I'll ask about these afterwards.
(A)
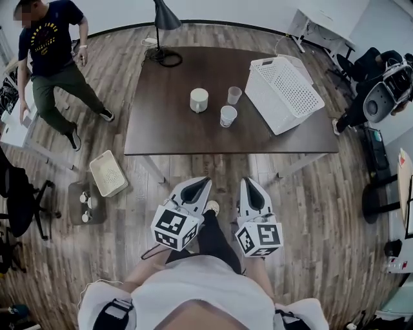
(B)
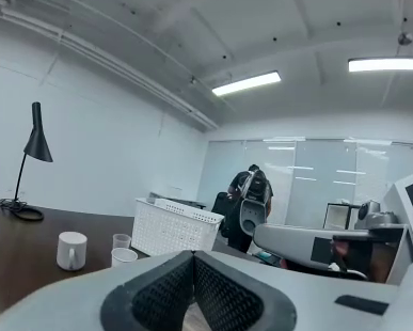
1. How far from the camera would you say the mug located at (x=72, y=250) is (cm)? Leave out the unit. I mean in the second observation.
29.6
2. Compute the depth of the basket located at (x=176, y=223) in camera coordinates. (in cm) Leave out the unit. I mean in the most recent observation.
54.9
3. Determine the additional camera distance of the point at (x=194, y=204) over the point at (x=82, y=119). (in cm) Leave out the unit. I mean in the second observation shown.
161.7
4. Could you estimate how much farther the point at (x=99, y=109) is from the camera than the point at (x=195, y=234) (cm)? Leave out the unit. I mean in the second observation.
190.7
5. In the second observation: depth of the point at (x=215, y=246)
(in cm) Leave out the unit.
85.8
